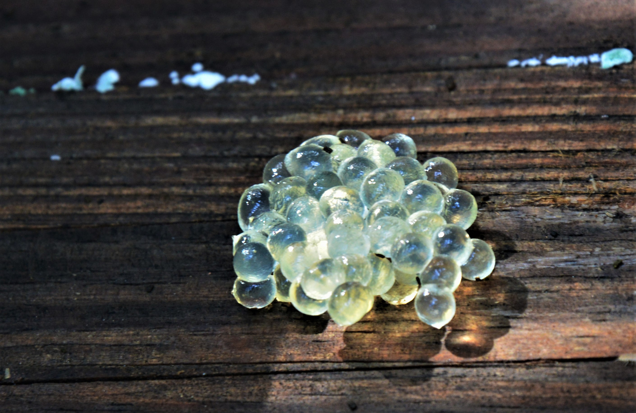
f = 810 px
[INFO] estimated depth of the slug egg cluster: 3.1 inches.
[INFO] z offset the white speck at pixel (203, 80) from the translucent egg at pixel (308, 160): 1.0 inches.
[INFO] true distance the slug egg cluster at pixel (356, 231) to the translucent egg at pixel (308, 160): 0.5 inches.
